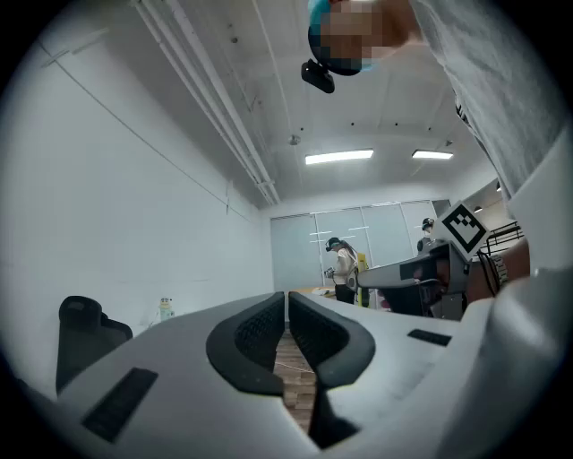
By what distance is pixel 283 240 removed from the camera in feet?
9.889

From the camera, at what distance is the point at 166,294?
0.831 metres

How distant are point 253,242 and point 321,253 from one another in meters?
1.446

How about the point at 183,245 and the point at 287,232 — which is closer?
the point at 183,245

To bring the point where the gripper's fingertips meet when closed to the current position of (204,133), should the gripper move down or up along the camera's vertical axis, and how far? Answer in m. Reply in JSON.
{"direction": "up", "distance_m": 1.360}

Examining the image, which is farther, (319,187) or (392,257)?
(319,187)

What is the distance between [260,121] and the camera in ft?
6.702

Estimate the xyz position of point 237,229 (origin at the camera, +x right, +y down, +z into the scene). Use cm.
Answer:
(-80.7, 1.0, 217.2)

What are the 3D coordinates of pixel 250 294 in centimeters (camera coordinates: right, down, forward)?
(-64.5, 118.8, 224.2)

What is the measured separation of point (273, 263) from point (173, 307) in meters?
2.170

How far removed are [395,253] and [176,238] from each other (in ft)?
12.094

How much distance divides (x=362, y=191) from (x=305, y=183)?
55.37 inches

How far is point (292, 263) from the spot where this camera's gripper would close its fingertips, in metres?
2.829

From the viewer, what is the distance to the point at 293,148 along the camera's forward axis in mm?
2736

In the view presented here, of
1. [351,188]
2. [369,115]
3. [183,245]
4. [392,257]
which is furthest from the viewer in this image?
[351,188]

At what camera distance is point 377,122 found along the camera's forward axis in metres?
2.020

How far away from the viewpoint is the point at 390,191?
2.826 m

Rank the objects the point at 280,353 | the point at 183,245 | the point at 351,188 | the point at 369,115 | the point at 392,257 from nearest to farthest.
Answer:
the point at 183,245 < the point at 280,353 < the point at 369,115 < the point at 392,257 < the point at 351,188

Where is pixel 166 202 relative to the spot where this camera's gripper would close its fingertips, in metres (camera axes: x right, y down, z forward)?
(-1.056, -0.285, 0.840)

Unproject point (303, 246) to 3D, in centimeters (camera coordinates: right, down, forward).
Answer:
(38.6, 40.4, 289.9)

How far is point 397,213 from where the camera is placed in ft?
8.742

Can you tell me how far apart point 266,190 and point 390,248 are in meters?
2.954

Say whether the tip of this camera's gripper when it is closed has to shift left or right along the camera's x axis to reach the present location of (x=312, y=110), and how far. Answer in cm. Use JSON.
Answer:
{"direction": "right", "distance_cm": 47.6}

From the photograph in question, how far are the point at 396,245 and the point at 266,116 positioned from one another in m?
3.747

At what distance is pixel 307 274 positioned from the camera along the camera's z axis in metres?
2.729

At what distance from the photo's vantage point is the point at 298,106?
74.57 inches

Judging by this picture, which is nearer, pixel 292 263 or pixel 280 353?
pixel 280 353
